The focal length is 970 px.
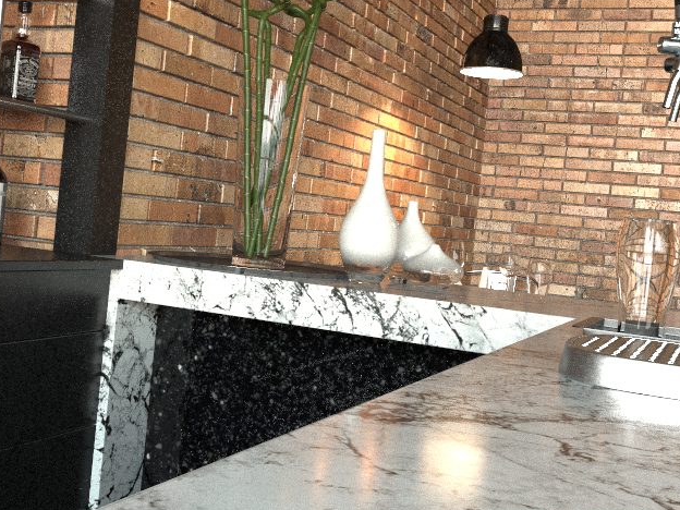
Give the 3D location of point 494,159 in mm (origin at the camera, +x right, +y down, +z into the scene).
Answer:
(996, -621, 6337)

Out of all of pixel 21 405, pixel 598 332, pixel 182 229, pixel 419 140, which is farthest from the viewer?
pixel 419 140

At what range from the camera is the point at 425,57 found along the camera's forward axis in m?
5.05

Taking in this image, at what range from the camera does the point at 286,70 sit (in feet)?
11.5

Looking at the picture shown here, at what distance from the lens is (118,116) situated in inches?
99.9

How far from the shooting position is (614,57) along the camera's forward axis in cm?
606

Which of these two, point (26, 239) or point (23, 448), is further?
point (26, 239)

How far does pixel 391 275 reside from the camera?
2.64 metres

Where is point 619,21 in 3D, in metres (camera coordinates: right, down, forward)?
(1.73, -1.45, 6.06)

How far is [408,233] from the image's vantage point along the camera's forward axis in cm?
262

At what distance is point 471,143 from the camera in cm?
607

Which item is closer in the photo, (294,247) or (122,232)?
(122,232)

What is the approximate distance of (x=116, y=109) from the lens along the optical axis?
8.28 feet

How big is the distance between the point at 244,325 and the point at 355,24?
194cm

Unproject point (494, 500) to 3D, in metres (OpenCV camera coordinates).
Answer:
(0.09, 0.15, 0.60)

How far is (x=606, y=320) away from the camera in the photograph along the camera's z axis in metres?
1.89

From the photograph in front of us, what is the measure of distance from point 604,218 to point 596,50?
1045 mm

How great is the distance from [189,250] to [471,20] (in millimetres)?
3360

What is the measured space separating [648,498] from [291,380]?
6.20ft

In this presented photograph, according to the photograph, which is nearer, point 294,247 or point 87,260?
point 87,260

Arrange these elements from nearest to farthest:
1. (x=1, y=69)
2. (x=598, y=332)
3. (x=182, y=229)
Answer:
(x=598, y=332) < (x=1, y=69) < (x=182, y=229)

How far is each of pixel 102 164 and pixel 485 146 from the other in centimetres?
418

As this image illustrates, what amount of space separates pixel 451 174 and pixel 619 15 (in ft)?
4.96
